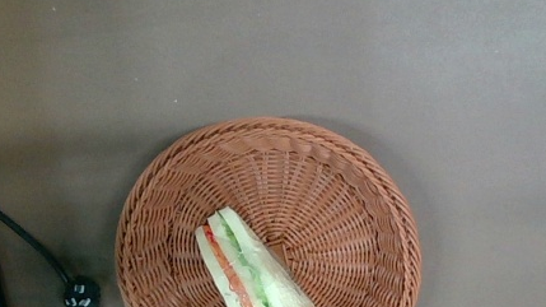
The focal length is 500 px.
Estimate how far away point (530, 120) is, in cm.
49.4
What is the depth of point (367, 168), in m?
0.450
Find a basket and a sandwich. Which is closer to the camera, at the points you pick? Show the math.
Basket: pixel (358, 192), depth ~ 49.6 cm
Sandwich: pixel (257, 298), depth ~ 43.1 cm
Comparison: 43.1 < 49.6
Closer: sandwich
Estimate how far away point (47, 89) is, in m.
0.480
